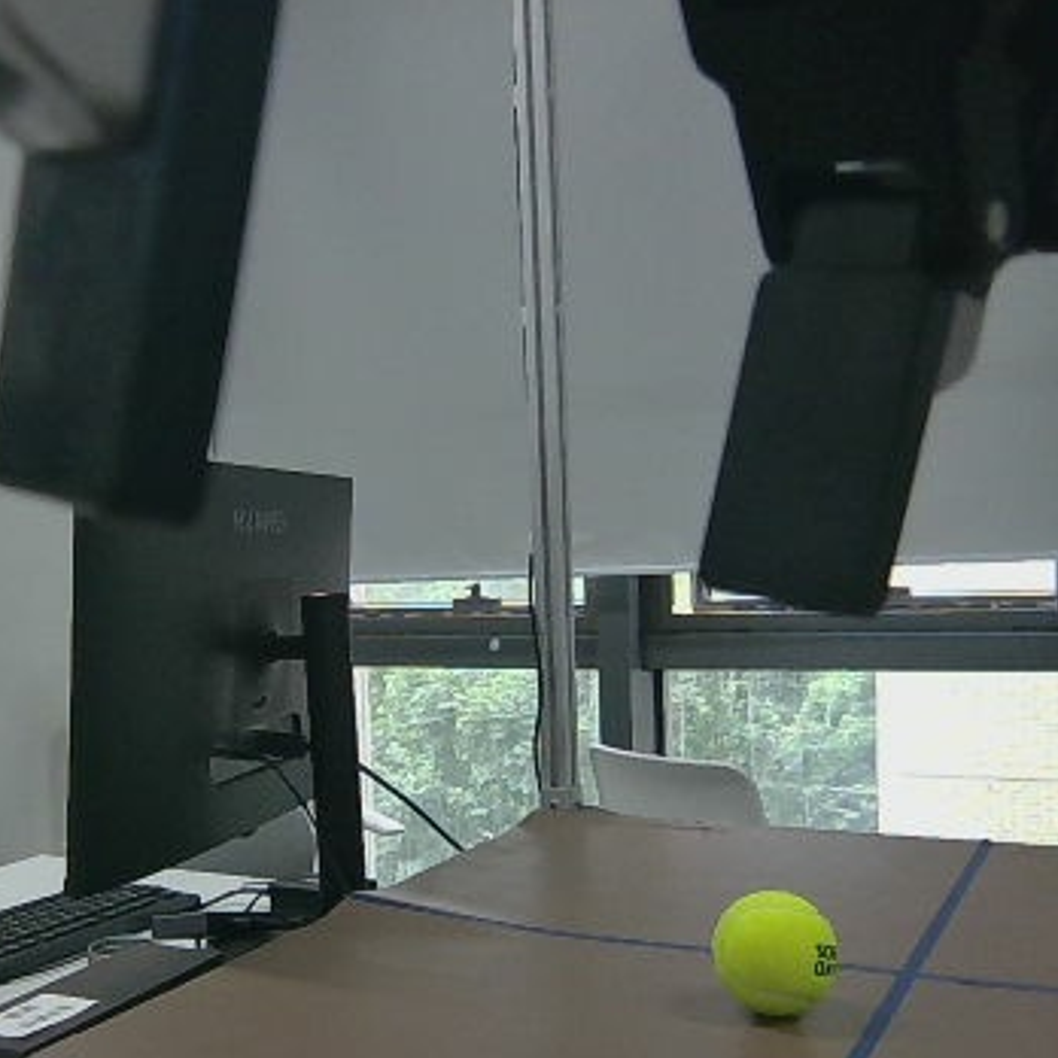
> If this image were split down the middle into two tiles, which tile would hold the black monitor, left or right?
Left
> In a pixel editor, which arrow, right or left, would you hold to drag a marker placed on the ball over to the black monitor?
Left
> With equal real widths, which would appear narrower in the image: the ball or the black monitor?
The black monitor
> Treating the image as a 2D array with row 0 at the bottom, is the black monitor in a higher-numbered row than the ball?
Yes
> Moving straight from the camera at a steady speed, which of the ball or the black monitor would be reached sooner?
The ball
